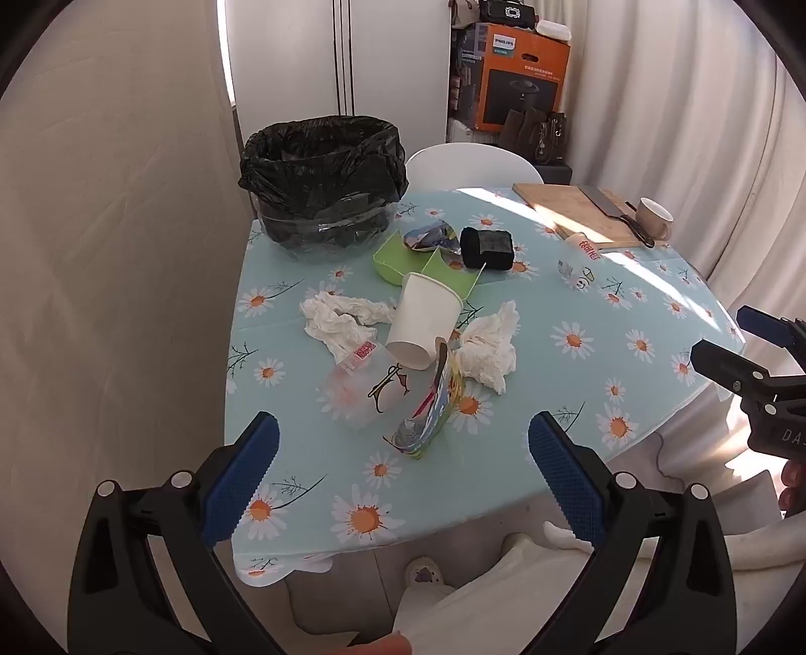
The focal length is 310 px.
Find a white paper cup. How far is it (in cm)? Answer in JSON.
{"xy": [429, 308], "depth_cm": 34.1}
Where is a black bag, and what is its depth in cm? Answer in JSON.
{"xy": [326, 180], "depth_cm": 34.2}
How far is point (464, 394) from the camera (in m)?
0.331
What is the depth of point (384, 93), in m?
1.128
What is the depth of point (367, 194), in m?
0.386
